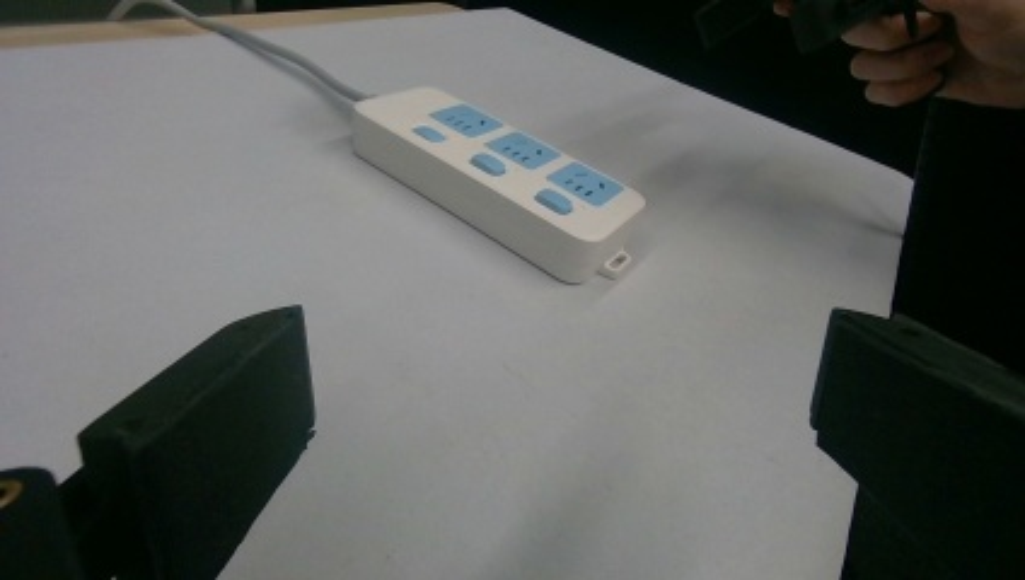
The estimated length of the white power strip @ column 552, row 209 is 170 millimeters.
